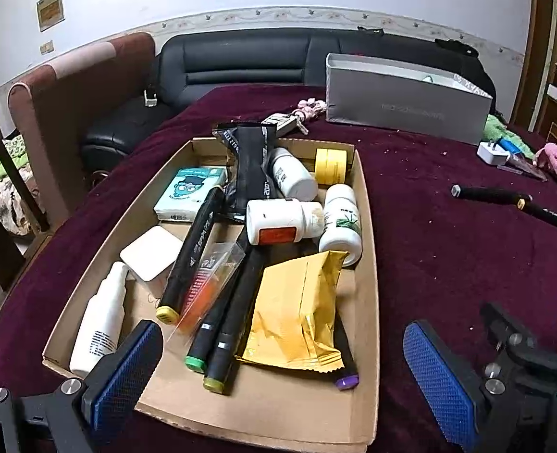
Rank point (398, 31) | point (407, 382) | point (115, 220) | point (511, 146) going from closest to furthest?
point (407, 382) → point (115, 220) → point (511, 146) → point (398, 31)

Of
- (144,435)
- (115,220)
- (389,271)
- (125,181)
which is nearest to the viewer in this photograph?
(144,435)

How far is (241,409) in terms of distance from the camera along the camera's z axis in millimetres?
150

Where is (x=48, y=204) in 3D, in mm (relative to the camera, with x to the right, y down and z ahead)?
(-1076, -119, 1073)

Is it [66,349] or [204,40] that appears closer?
[66,349]

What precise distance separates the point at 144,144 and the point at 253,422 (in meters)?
0.410

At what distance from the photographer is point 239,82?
4.404 ft

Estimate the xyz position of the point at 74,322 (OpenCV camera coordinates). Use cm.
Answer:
(-14.4, 6.5, 16.3)

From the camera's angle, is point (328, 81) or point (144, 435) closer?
point (144, 435)

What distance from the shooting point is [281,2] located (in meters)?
1.271

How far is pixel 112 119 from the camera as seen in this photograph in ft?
3.829

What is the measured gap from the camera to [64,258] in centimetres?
23.4

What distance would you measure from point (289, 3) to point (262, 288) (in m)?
1.658

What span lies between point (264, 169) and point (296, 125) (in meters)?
0.193

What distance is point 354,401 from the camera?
0.150 meters

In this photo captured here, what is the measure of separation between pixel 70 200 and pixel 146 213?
46.84 inches

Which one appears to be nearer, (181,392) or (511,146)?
(181,392)

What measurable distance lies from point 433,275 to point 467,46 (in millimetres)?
1650

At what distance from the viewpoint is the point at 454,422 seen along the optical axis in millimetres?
59

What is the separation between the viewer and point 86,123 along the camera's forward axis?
1.091 meters

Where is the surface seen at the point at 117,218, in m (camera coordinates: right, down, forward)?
(-0.171, -0.010, 0.280)

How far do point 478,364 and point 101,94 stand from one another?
1.577 meters

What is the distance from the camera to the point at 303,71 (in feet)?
4.198
